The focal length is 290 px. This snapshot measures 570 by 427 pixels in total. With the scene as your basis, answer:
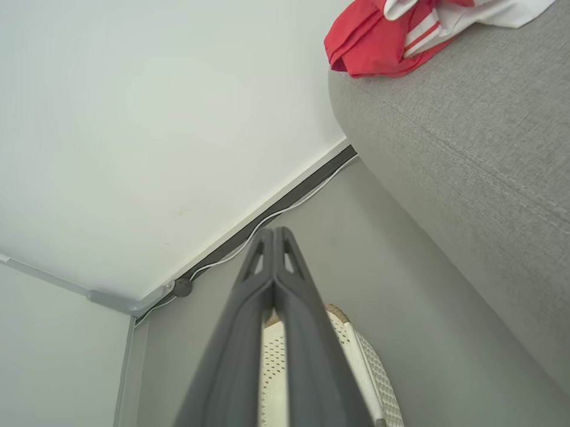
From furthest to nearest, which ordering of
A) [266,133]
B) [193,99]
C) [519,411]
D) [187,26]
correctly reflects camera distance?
[266,133], [193,99], [187,26], [519,411]

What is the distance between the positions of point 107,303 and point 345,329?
731 mm

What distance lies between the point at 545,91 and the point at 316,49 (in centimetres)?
46.0

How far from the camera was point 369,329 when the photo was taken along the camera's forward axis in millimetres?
475

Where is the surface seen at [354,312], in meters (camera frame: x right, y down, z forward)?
(0.118, 0.168, 0.505)

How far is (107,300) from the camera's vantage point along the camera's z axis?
0.792 m

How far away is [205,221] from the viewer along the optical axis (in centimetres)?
74.0

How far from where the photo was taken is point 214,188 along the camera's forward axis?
2.254ft

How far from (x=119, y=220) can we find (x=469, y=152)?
0.711m

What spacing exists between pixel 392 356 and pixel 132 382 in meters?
0.675

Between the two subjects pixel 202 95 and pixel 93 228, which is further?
pixel 93 228

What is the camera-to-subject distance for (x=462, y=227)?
0.725 feet

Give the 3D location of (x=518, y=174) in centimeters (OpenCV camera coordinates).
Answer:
(12.9, -2.2, 16.8)

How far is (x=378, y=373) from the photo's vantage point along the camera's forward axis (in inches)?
14.33

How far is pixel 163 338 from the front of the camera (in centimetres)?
79.7

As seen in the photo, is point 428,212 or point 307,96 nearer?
point 428,212

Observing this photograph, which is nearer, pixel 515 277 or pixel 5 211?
pixel 515 277

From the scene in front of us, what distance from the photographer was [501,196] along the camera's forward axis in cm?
17.8

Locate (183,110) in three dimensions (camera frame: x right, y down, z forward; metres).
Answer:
(-0.200, -0.203, 0.561)

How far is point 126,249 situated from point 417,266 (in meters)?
0.676

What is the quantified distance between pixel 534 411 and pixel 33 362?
33.69 inches

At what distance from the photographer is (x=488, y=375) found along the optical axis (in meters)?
0.357

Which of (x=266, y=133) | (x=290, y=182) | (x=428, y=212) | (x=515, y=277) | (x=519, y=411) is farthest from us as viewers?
(x=290, y=182)
